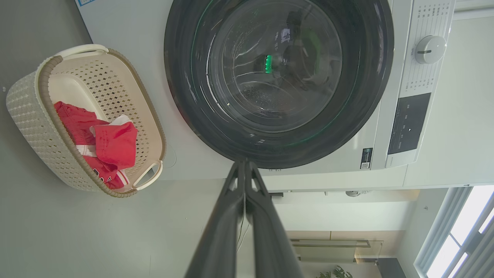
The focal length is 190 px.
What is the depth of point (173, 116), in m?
0.480
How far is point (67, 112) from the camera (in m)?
0.297
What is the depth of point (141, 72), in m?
0.427
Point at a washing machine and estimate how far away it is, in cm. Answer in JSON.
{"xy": [290, 82], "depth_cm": 45.9}
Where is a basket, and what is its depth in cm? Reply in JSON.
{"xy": [86, 77], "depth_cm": 38.3}
